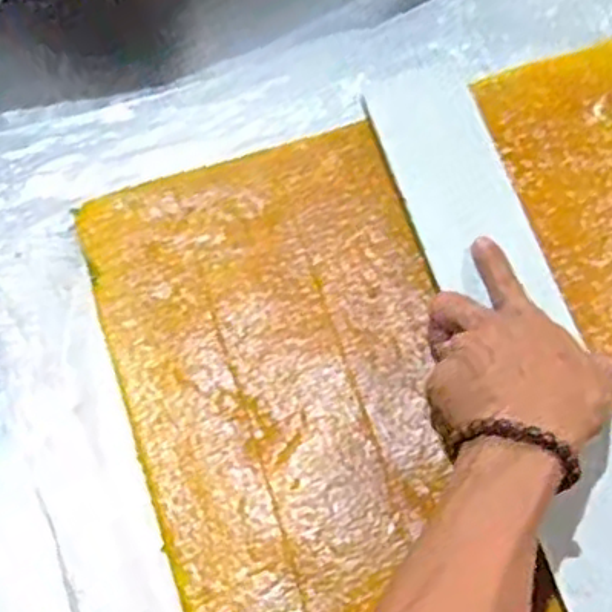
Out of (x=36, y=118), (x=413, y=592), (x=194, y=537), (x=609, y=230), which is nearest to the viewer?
(x=413, y=592)

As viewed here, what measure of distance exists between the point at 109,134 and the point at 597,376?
419 millimetres

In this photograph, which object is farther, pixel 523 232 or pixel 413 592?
pixel 523 232

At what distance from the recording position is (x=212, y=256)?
2.016ft

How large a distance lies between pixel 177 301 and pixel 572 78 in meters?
0.33

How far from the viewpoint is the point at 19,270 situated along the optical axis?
2.126ft

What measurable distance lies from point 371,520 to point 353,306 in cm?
14.7

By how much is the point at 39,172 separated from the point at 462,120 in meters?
0.31

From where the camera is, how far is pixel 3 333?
24.87 inches

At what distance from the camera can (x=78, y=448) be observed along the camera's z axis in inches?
23.37

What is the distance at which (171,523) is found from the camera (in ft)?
1.79

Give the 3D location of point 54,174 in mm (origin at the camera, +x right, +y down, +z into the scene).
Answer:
(-186, -96, 675)

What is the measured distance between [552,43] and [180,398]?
1.332 ft

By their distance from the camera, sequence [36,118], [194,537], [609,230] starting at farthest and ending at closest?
[36,118]
[609,230]
[194,537]

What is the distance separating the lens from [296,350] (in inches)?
22.87

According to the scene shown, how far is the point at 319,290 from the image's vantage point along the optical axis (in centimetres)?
59.7

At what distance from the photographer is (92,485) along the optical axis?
58.2 centimetres

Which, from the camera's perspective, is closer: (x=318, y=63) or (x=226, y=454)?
(x=226, y=454)

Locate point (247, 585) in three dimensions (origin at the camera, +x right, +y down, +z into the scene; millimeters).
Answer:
(-36, 171, 519)

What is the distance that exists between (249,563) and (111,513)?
0.11m

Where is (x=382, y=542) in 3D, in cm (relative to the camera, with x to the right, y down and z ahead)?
(4.7, 14.5, 52.1)

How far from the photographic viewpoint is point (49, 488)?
585mm

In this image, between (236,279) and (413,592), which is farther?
(236,279)
